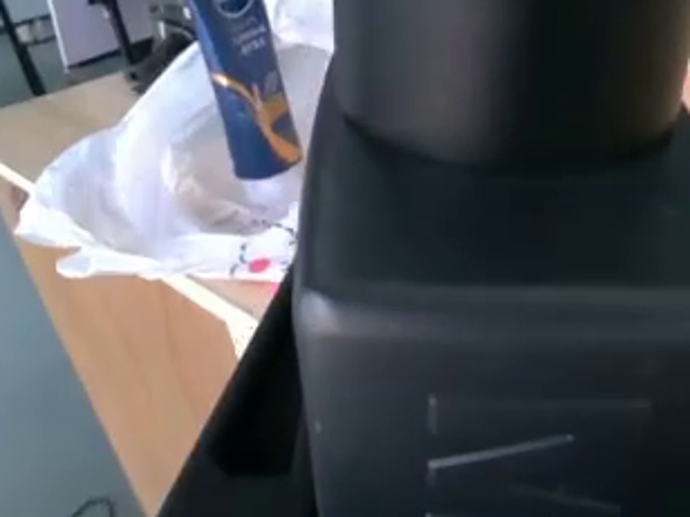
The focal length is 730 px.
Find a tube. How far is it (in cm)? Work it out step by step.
Pixel: (236, 81)
Opposite edges: (209, 69), (274, 52)
Span in the image = √((274 − 209)² + (69 − 52)²) = 67 px
True span ≈ 5.0 cm
Depth = focal length × true span / span in the image = 730 × 5.0 / 67 = 54.5 cm
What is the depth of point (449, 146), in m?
0.064
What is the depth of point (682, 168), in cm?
6.6
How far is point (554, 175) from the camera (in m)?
0.064
